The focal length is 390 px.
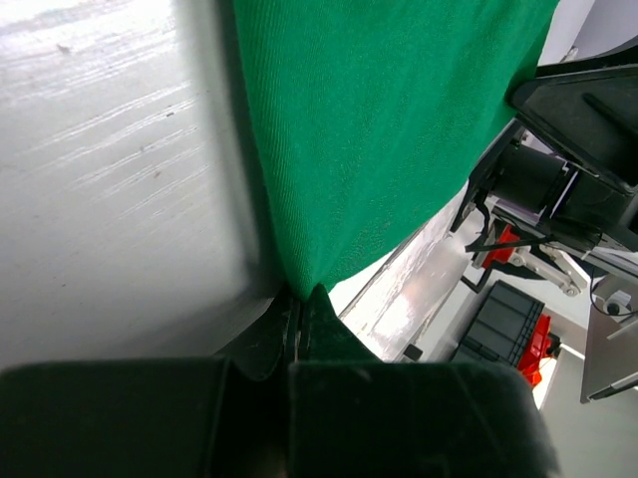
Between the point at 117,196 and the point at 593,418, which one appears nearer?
the point at 117,196

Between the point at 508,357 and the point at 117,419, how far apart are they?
2.838m

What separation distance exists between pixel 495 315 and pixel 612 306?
1804 millimetres

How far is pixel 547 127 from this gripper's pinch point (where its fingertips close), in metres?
0.159

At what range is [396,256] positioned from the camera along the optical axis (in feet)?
0.917

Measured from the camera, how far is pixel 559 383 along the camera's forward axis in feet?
8.313

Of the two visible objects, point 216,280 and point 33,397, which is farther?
point 216,280

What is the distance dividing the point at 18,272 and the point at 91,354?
2.9 centimetres

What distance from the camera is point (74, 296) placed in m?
0.072

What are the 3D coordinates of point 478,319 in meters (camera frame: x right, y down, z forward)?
(1.034, 0.490, 2.554)

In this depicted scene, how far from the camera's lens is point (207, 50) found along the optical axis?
69 millimetres

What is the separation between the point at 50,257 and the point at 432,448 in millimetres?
65

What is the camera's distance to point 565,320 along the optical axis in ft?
8.247

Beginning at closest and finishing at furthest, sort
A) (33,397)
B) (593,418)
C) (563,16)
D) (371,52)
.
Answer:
1. (33,397)
2. (371,52)
3. (563,16)
4. (593,418)

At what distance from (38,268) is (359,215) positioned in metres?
0.101

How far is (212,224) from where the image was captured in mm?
95

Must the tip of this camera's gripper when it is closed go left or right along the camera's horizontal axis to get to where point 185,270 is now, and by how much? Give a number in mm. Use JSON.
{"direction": "left", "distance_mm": 27}

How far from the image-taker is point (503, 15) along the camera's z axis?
0.157m

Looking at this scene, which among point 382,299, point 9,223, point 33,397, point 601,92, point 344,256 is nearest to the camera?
point 33,397

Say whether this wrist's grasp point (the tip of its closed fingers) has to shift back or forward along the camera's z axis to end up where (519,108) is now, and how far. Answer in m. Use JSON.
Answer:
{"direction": "forward", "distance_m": 0.056}

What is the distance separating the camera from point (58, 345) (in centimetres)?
7.4

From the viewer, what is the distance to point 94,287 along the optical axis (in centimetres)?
7.5

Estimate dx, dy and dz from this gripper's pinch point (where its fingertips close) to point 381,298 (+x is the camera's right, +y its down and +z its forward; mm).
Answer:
(51, 24, 146)

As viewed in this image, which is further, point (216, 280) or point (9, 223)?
point (216, 280)

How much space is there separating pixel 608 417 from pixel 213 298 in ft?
10.548

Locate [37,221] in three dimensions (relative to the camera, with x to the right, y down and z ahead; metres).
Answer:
(-0.044, -0.004, 0.059)

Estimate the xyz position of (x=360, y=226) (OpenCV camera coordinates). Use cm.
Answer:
(1.5, -0.7, 14.8)
